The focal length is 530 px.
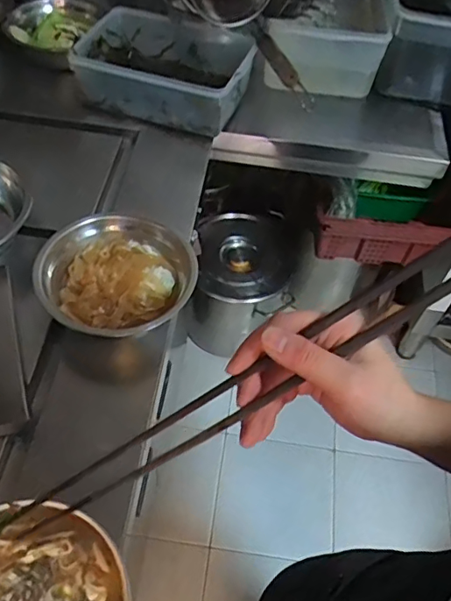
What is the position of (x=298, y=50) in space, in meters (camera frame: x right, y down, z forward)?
(0.118, -0.406, 0.901)

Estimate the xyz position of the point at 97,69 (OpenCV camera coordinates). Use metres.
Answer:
(-0.199, -0.358, 0.854)

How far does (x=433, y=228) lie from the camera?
1204 millimetres

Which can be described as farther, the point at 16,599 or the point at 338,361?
the point at 16,599

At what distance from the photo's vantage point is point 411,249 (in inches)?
50.67

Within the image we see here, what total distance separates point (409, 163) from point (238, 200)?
1.941 feet

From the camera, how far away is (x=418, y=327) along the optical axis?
1.458 meters

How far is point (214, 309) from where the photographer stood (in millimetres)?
1474

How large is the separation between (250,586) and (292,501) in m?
0.273

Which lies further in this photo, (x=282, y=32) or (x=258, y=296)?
(x=258, y=296)

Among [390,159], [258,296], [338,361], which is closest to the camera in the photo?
[338,361]

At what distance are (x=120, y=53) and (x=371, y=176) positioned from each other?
50.3 cm

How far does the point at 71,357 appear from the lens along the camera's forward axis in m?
0.666

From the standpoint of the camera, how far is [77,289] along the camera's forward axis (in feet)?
2.219

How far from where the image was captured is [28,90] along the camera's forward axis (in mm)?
1001

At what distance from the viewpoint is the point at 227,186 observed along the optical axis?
1.429 m

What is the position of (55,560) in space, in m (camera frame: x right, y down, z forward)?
(-0.144, 0.220, 0.439)

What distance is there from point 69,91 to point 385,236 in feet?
2.415

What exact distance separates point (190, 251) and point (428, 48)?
603 mm

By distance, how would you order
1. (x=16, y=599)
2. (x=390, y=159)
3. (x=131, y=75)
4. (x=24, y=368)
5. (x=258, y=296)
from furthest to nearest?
(x=258, y=296)
(x=390, y=159)
(x=131, y=75)
(x=24, y=368)
(x=16, y=599)

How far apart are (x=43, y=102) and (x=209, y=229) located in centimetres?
58.6

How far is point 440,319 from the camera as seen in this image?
4.666ft

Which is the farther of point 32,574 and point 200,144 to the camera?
point 200,144
